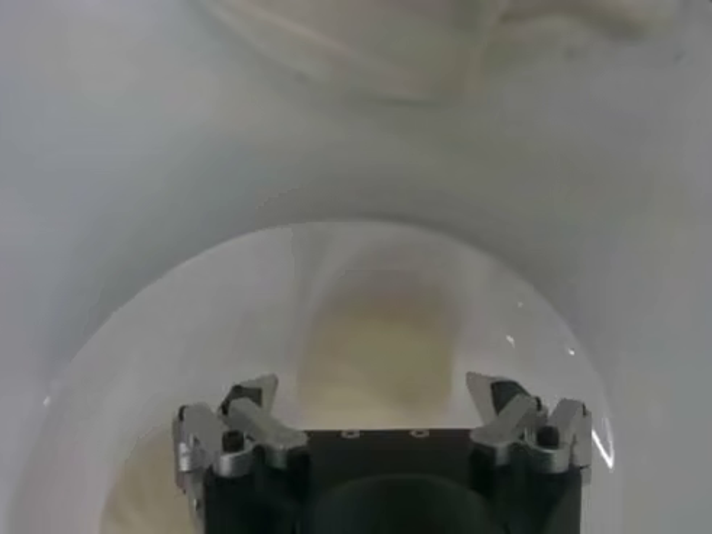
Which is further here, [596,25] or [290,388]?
[596,25]

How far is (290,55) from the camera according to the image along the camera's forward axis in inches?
9.66

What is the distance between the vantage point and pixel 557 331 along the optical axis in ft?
0.852

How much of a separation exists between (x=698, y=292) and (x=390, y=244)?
20.9cm

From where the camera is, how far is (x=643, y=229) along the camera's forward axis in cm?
28.9

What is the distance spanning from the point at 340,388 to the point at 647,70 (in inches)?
10.20

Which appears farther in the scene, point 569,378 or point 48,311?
point 569,378

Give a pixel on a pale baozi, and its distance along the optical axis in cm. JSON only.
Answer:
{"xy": [379, 341], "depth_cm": 25.2}

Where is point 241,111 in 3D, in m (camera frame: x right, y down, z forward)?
(-0.058, -0.079, 0.242)

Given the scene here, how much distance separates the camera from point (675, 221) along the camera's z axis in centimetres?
29.3

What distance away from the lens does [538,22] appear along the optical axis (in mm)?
271

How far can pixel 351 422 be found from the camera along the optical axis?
0.829 feet

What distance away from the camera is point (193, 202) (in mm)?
239

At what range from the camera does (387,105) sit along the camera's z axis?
0.840 feet

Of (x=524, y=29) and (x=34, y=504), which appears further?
(x=524, y=29)

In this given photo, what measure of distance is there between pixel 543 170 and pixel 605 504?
0.200 metres

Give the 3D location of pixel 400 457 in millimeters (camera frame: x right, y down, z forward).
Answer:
(14, 60, 149)

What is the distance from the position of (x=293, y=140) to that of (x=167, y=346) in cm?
12.0
